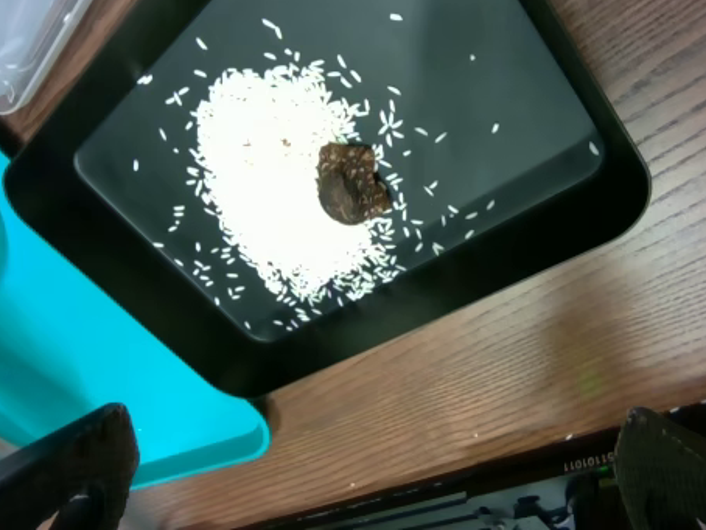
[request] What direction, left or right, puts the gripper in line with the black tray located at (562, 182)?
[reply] right
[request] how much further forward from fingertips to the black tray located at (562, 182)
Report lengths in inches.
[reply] roughly 6.3 in
